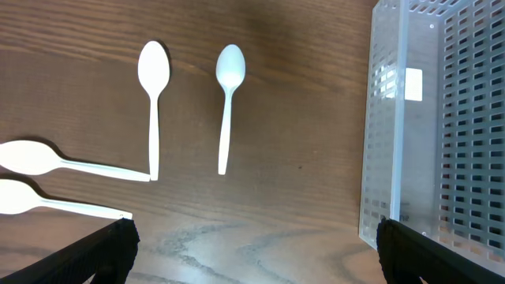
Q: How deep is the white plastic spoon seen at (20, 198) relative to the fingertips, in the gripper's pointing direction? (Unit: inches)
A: ~6.3 in
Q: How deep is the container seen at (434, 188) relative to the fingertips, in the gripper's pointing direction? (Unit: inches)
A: ~8.4 in
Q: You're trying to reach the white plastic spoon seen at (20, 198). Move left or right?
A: left
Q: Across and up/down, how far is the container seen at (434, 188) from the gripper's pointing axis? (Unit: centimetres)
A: right 24.4 cm, down 13.5 cm
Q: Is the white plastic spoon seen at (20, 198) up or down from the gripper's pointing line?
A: down
